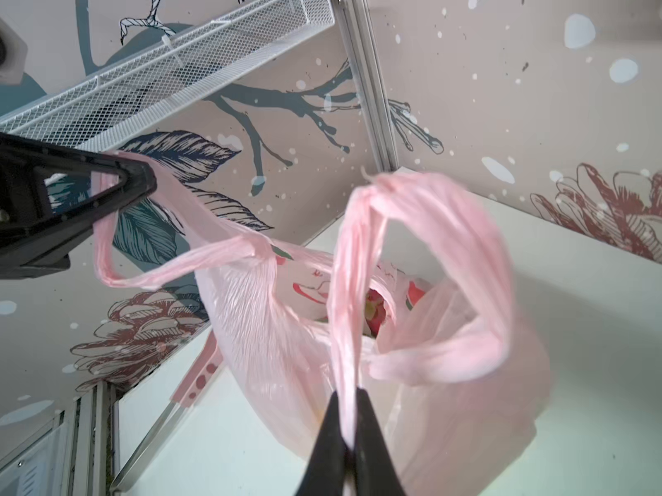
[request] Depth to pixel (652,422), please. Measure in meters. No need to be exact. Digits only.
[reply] 0.25
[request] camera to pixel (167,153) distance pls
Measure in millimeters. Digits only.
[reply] 465
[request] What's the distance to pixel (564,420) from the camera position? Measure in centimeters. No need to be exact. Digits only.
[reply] 27
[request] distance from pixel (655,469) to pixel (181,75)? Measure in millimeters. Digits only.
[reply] 667
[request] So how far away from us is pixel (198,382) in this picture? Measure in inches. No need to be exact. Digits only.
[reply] 18
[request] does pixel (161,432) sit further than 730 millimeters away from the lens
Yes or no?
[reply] no
